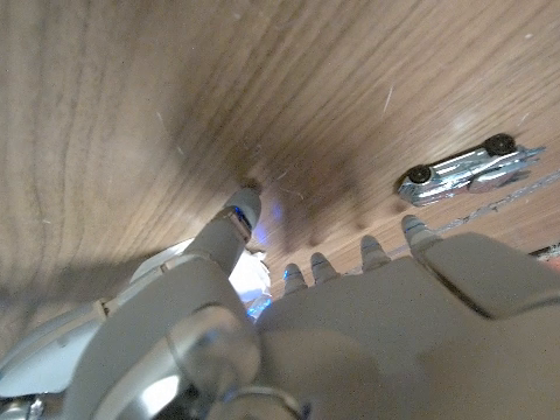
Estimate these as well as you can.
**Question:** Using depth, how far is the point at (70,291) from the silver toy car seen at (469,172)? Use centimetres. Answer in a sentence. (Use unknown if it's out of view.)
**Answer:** The silver toy car seen at (469,172) lies at a distance from the point at (70,291) of about 31.3 centimetres.

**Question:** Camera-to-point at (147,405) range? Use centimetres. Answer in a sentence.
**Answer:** The range from the camera to the point at (147,405) is 5.0 centimetres.

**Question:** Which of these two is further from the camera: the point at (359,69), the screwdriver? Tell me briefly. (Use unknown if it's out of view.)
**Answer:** unknown

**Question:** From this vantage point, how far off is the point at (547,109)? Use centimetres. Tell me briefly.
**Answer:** The point at (547,109) sits 13.3 centimetres from the camera.

